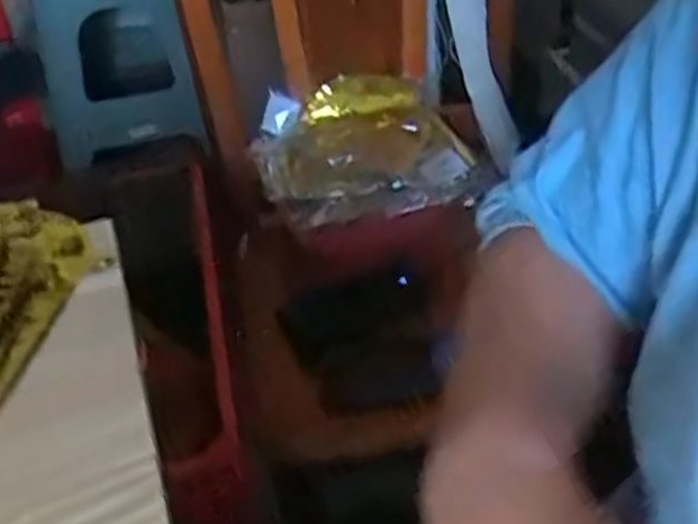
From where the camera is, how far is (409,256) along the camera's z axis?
962 millimetres

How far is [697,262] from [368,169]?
727 mm

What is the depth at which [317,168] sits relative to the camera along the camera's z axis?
103.2cm

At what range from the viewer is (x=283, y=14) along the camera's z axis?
124.3 centimetres

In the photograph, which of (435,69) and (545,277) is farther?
(435,69)

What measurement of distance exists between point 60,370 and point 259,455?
1.449 feet

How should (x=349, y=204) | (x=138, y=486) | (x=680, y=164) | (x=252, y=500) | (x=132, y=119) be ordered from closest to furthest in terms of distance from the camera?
(x=680, y=164) < (x=138, y=486) < (x=252, y=500) < (x=349, y=204) < (x=132, y=119)

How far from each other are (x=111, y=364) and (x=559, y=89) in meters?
2.314

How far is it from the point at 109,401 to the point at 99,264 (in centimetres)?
11.3

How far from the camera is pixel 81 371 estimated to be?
1.414ft

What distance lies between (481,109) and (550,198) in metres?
0.832

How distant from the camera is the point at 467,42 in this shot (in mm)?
1167

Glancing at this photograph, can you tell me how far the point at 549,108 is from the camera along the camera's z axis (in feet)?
8.282

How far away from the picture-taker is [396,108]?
1.139 metres

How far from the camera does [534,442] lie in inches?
11.11

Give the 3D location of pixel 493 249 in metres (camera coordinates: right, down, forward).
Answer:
(0.069, -0.006, 0.410)

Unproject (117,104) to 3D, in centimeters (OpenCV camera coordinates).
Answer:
(-59.7, -40.7, 222.5)

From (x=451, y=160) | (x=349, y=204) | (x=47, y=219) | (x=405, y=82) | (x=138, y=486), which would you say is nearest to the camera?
(x=138, y=486)

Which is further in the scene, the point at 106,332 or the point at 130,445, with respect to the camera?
the point at 106,332

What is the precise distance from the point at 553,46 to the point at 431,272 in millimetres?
1710

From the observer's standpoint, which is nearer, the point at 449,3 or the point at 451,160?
the point at 451,160

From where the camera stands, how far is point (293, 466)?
84.7 cm

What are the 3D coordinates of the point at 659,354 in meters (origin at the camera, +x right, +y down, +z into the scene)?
(0.106, 0.032, 0.292)
